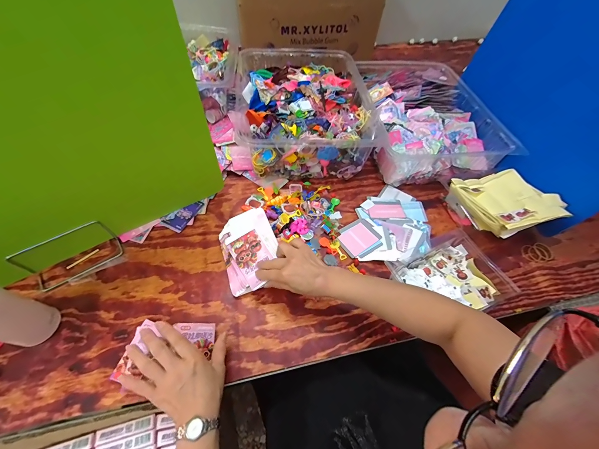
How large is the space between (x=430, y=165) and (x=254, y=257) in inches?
19.14

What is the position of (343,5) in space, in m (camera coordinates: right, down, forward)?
(0.146, -0.730, 0.850)

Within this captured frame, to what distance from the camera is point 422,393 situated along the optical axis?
461 mm

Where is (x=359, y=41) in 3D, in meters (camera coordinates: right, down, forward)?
(0.222, -0.677, 0.940)

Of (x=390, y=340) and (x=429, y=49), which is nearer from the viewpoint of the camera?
(x=390, y=340)

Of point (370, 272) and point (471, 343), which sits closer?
point (471, 343)

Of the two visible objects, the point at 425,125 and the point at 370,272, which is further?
the point at 425,125

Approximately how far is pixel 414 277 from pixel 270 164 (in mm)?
417

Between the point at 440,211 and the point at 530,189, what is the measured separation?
18.5cm

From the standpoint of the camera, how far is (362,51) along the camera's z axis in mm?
963

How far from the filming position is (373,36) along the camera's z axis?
37.44 inches

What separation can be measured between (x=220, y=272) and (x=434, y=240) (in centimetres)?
48.9

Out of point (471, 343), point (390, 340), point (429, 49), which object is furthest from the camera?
point (429, 49)

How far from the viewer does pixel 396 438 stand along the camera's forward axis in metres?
0.416

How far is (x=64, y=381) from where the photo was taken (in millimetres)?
416

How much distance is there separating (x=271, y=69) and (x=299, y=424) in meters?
0.864

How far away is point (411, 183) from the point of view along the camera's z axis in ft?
2.253

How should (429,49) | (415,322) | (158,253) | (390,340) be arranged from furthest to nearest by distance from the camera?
(429,49) → (158,253) → (390,340) → (415,322)

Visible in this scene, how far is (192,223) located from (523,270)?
29.83 inches

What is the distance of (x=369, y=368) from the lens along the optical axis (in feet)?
1.614

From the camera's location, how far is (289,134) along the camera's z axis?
59.4 cm

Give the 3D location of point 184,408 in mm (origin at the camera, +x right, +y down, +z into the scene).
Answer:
(-152, 243, 336)

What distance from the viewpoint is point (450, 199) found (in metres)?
0.624
